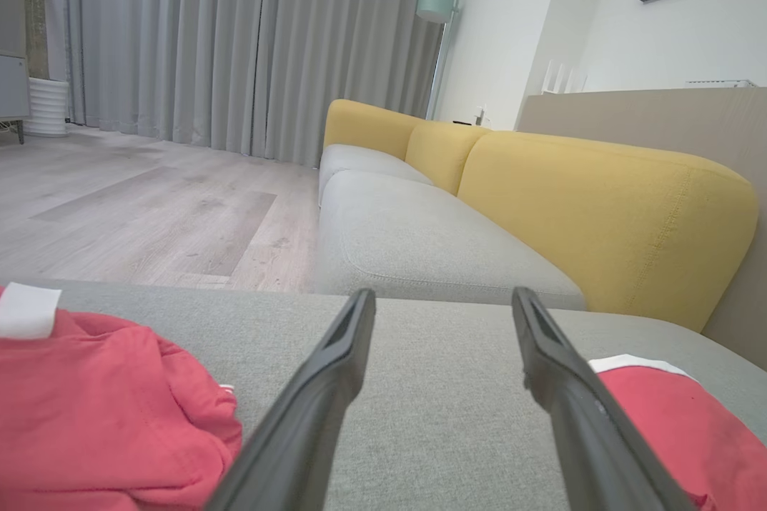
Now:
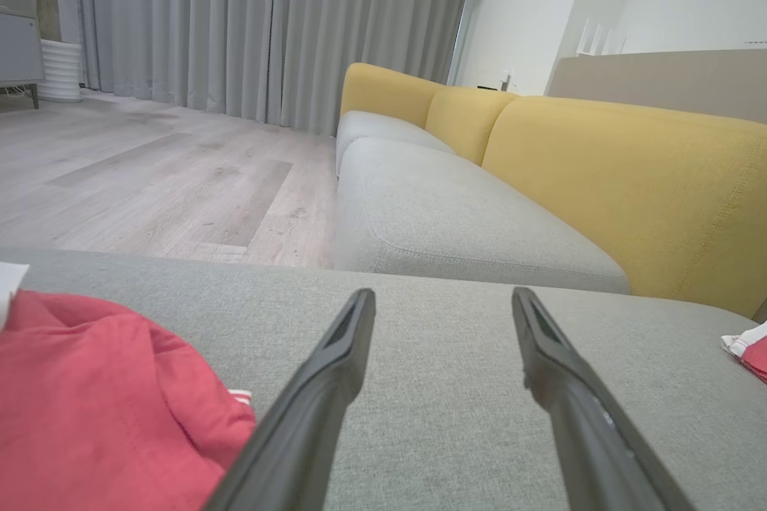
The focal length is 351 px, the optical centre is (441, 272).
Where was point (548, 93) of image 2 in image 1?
[517, 128]
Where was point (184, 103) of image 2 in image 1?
[169, 137]
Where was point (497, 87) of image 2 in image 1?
[471, 122]
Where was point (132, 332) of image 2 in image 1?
[143, 339]
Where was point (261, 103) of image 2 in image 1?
[245, 137]
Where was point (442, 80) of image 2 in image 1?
[421, 114]
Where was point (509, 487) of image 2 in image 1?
[435, 454]
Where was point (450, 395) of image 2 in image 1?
[396, 390]
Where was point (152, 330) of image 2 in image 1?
[158, 339]
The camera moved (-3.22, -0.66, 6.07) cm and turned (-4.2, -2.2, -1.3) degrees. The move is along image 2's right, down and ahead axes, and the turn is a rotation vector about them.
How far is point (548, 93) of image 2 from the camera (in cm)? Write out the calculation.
In image 1: (517, 128)
Lens distortion: small
With the camera's turn undone = (517, 128) rotated by (4.2, 2.2, 1.3) degrees = (538, 97)
Parallax in x = 538 - 548 = -10 px
Pixels from centre = 538 - 441 = 97 px
Depth = (focal length * move right - pixels from centre * move ahead) / parallax = (351 * (-3.22) - 97 * 6.07) / (-10) = (-1130.22 - 588.79) / (-10) = -1719.01 / (-10) = 171.9 cm
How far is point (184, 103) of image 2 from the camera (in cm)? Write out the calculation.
In image 1: (169, 137)
Lens distortion: too large to triangulate
Estimated depth: about 277.3 cm
